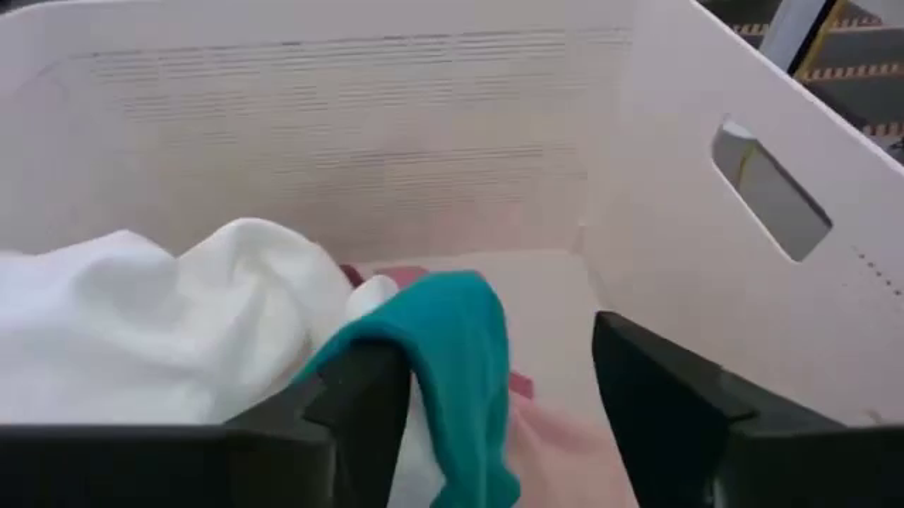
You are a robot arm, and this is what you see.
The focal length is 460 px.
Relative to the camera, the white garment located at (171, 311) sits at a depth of 17 cm.
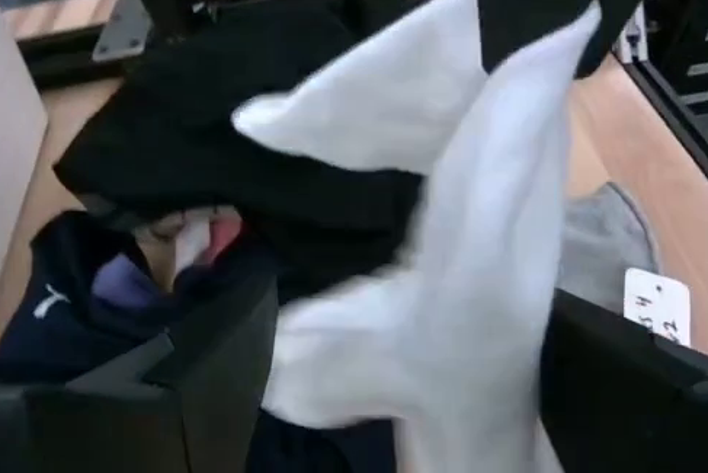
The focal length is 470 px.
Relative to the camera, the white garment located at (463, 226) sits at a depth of 8 cm.
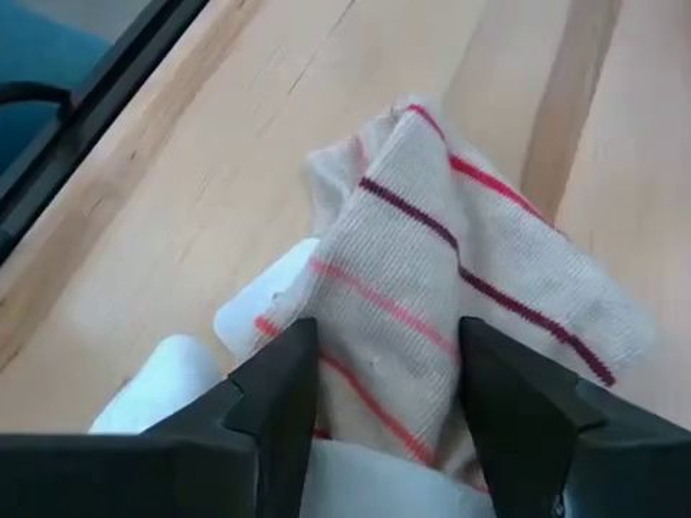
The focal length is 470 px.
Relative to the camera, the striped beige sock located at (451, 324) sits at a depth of 10 cm.
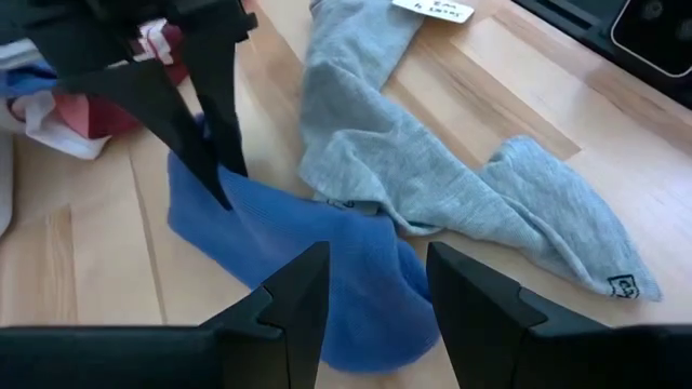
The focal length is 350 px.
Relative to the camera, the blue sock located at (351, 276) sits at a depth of 13 cm.
